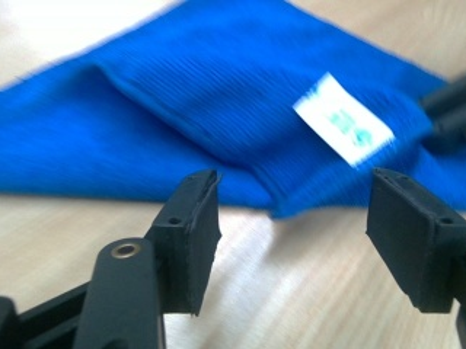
Work out how long the small white label near (344, 118) is. (Unit: centimeters) No need to be exact. Number only.
=> 5
